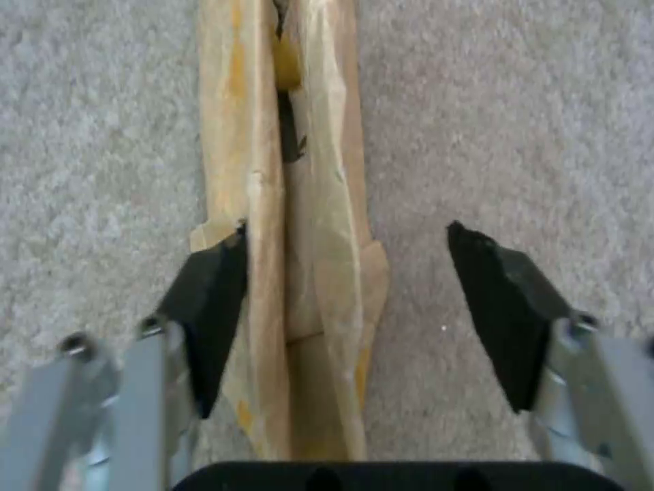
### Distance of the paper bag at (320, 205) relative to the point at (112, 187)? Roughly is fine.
The real-world distance between the point at (112, 187) and the paper bag at (320, 205) is approximately 0.12 meters.

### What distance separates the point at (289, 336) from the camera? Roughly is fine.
In this image, the depth of the point at (289, 336) is roughly 0.11 meters.

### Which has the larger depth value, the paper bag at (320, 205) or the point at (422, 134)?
Comparing how far the paper bag at (320, 205) and the point at (422, 134) are from the camera, the farther is the point at (422, 134).

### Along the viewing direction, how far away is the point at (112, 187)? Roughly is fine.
The estimated depth of the point at (112, 187) from the camera is 0.16 meters.

